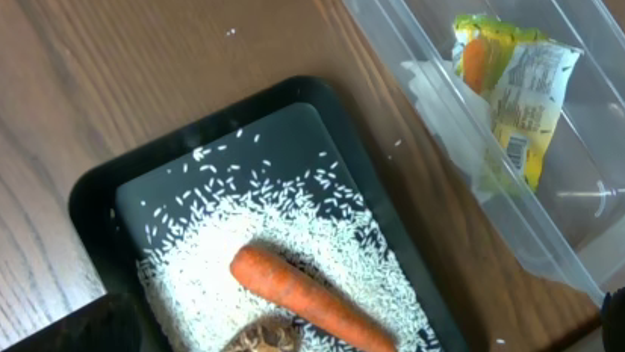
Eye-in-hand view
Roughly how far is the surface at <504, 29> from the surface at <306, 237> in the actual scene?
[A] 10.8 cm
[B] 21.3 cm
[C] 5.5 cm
[B] 21.3 cm
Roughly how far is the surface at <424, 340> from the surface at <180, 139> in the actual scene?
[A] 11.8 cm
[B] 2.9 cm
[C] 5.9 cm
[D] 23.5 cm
[D] 23.5 cm
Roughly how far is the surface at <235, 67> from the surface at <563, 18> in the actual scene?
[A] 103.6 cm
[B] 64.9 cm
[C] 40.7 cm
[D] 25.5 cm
[D] 25.5 cm
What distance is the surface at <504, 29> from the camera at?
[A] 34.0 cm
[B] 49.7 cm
[A] 34.0 cm
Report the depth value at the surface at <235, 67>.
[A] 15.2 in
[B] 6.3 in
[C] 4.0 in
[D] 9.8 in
[A] 15.2 in
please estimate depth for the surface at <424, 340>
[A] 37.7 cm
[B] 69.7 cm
[A] 37.7 cm
